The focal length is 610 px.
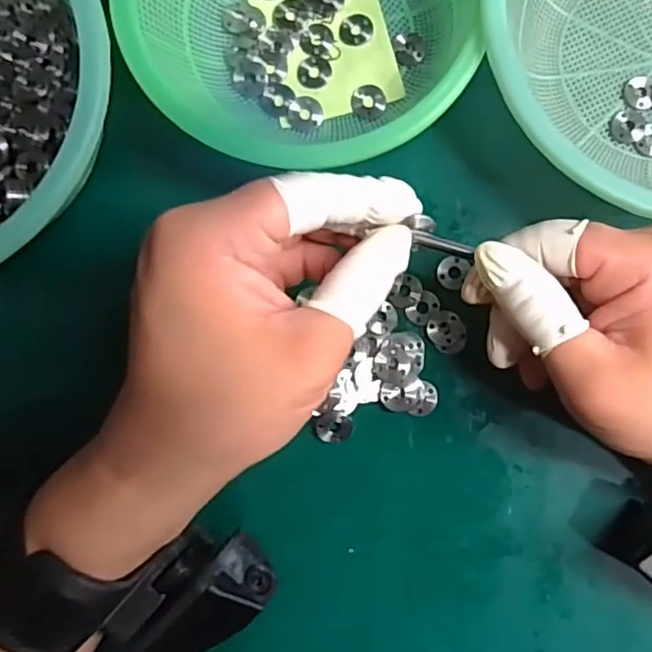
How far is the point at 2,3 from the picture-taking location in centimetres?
33.7

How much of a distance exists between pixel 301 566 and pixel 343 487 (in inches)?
1.54

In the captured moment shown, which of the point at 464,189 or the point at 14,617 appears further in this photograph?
the point at 464,189

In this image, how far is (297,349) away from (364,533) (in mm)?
135

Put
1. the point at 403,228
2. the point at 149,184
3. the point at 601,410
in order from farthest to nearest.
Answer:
the point at 149,184
the point at 403,228
the point at 601,410

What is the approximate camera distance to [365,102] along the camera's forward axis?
304 millimetres

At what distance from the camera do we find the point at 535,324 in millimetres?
214

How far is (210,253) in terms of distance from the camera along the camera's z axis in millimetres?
206

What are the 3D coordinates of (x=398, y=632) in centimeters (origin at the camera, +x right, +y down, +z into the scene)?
(3.7, 14.1, 29.4)

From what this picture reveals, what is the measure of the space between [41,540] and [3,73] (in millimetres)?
227

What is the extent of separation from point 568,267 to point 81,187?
237mm

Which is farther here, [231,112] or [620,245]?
[231,112]

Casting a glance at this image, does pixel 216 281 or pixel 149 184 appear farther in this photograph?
pixel 149 184

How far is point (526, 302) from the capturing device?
21.6cm

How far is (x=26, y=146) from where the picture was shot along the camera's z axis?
32.0 centimetres

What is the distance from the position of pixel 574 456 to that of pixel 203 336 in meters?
0.183

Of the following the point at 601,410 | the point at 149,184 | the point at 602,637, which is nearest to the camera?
the point at 601,410

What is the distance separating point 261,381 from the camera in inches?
8.15

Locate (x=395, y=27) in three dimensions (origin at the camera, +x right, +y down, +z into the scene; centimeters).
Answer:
(3.7, -15.4, 30.4)

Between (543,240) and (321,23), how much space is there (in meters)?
0.174

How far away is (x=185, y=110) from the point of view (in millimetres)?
282

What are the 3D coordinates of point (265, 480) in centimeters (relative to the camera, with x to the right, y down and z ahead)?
(-2.3, 7.0, 30.0)

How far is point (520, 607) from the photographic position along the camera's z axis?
287 mm
